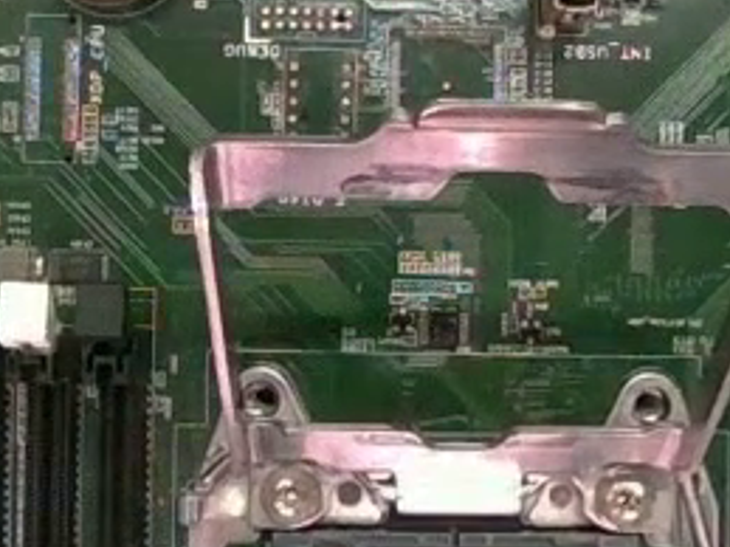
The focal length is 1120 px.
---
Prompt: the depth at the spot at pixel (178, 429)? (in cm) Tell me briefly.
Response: Approximately 16.1 centimeters.

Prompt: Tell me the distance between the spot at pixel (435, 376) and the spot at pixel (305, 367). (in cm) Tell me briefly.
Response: Looks like 1.9 centimeters.

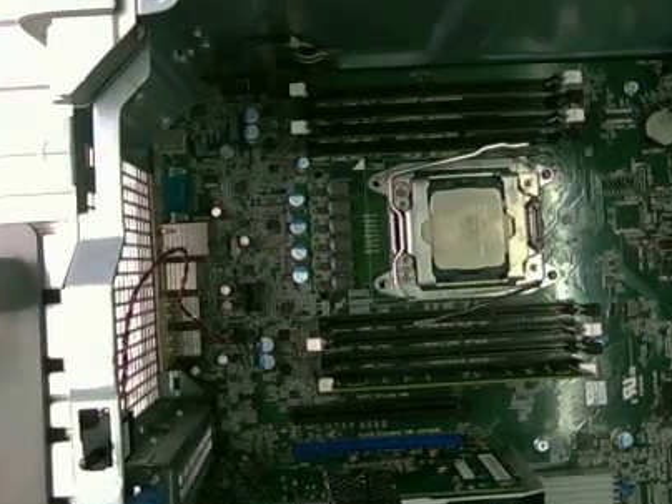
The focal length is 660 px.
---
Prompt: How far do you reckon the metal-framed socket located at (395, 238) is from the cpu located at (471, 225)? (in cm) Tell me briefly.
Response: Close to 4.2 centimeters.

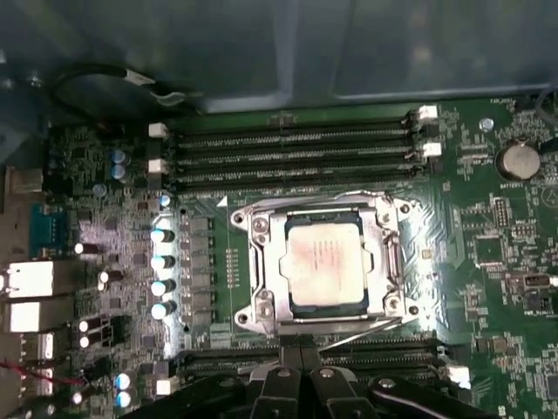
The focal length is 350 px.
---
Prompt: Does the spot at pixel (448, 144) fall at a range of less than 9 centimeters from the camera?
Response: nope

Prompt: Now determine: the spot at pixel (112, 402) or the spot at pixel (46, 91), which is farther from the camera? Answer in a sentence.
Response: The spot at pixel (112, 402) sits farther back.

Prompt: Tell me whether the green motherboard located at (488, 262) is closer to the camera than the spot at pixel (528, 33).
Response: nope

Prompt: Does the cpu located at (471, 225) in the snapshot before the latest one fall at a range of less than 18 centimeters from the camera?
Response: nope

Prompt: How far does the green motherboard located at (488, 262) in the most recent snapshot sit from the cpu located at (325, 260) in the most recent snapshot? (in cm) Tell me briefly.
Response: approx 9.2 centimeters

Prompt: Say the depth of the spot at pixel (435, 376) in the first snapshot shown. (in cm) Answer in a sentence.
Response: Its depth is about 16.1 centimeters.

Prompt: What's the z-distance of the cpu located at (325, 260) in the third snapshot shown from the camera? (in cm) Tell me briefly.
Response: Approximately 18.6 centimeters.

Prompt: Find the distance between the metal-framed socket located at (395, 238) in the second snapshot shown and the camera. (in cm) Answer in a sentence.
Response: It's 35.9 centimeters away.

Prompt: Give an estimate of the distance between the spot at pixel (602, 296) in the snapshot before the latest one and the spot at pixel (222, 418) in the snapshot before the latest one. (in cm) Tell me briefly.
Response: About 22.0 centimeters.

